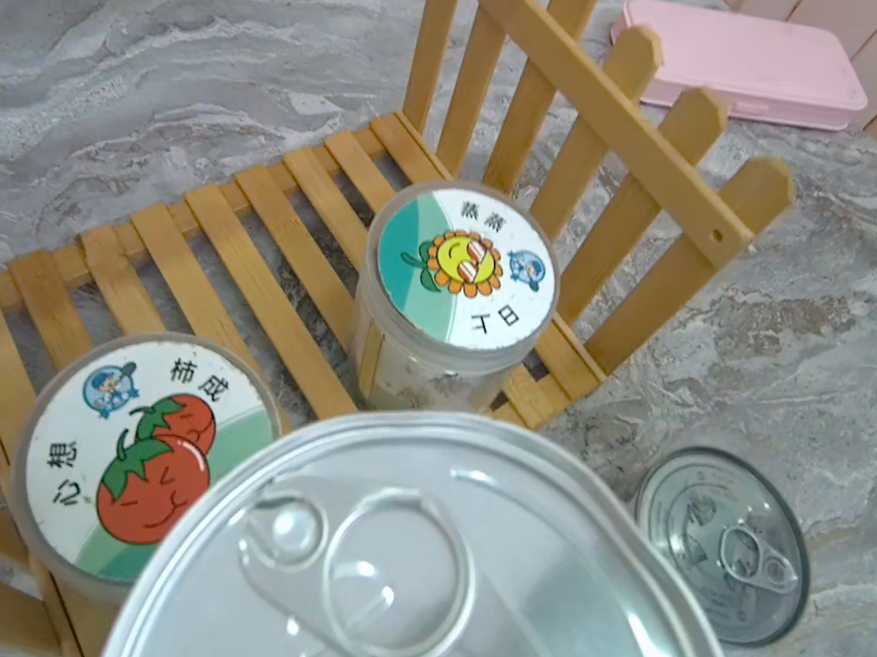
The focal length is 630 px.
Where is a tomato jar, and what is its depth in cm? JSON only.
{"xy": [154, 415], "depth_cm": 20.7}
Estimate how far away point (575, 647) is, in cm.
7.5
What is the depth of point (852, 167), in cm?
50.7
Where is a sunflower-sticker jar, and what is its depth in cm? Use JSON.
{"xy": [460, 267], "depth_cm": 25.6}
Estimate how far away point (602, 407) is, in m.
0.364
